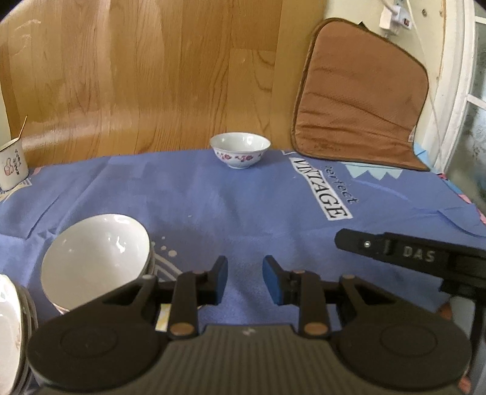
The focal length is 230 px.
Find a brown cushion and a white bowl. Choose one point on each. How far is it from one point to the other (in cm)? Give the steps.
Brown cushion: pixel (361, 96), depth ≈ 40.4 cm
White bowl: pixel (233, 152), depth ≈ 29.8 cm
Offset in the image plane ≈ 31.4 cm
Depth offset = 40.4 − 29.8 = 10.6 cm
Total distance = √(offset in the image plane² + depth offset²) = √(31.4² + 10.6²) = 33.1 cm
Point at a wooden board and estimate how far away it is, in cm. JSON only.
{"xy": [115, 77], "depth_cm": 32.6}
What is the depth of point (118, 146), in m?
0.38
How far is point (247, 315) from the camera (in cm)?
14.9
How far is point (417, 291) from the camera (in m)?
0.16
